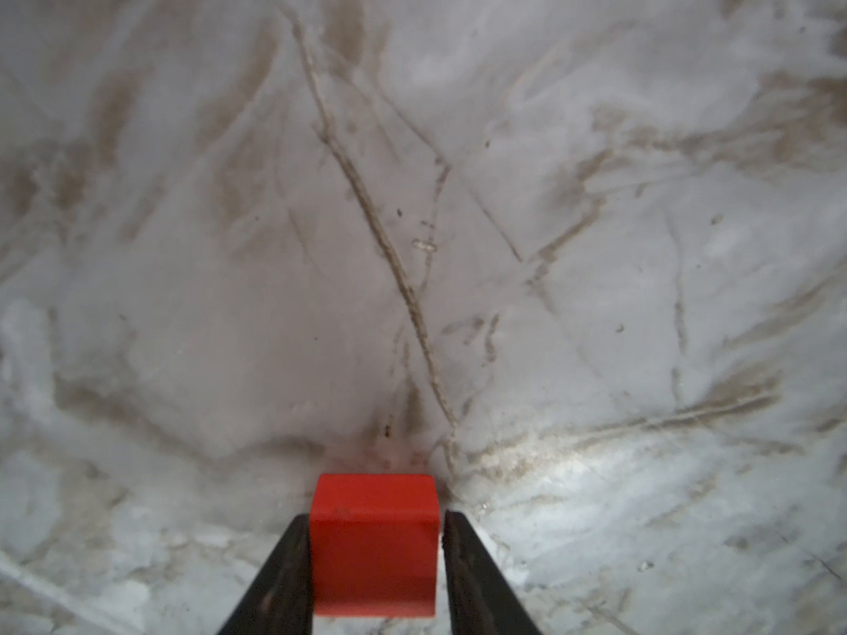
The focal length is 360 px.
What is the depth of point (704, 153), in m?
0.077
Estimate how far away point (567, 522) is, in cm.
10.0
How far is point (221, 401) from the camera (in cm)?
9.2
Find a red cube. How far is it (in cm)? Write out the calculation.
Position in the image: (373, 521)
Endpoints: (311, 545), (438, 545)
Span in pixels = 438 - 311 = 127 px
Physical span ≈ 3.0 cm
Depth = focal length · physical span / span in pixels = 360 · 3.0 / 127 = 8.5 cm
